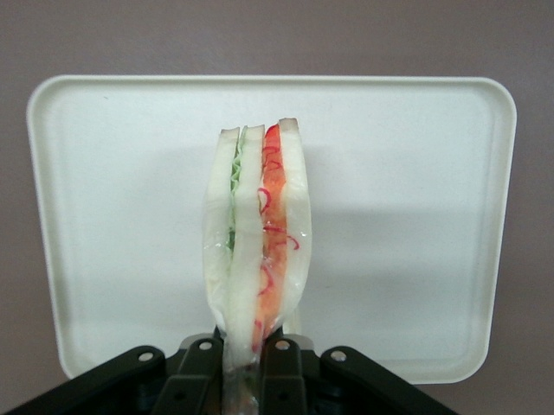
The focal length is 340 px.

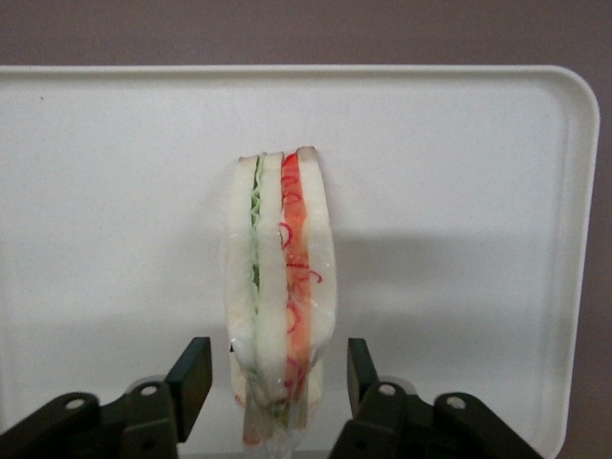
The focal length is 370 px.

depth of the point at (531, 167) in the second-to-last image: 28.4cm.
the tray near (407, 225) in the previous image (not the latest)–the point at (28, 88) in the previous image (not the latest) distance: 32.5cm.
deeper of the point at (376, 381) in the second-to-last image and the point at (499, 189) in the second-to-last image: The point at (499, 189) in the second-to-last image.
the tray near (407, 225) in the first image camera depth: 28.8cm.
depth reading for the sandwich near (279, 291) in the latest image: 15.1cm.
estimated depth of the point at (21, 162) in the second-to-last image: 27.0cm.
